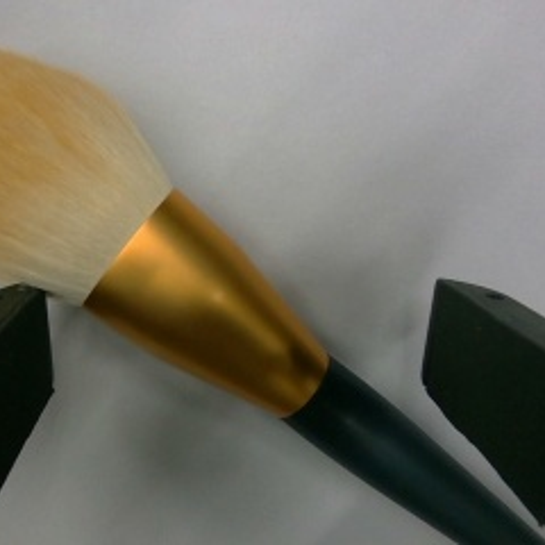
| depth to the brush (mm) | 80 |
| the gold ferrule longest visible dimension (mm) | 43 |
| camera depth of the gold ferrule (mm) | 84 |
| true width of the gold ferrule (mm) | 22 |
| the black handle @ (348, 421)–the gold ferrule @ (185, 296) distance (mm) | 40 |
